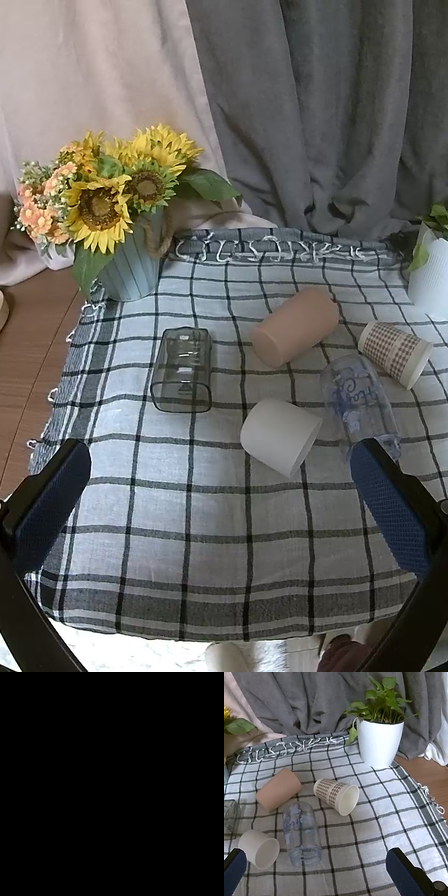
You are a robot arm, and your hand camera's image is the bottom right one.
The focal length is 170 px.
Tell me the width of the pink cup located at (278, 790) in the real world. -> About 2.7 in
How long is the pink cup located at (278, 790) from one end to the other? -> About 4.4 in
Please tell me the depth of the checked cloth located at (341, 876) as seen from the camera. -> About 11.9 in
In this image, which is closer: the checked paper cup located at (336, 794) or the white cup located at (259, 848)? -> The white cup
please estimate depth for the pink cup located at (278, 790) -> About 16.1 in
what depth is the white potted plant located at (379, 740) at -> About 16.6 in
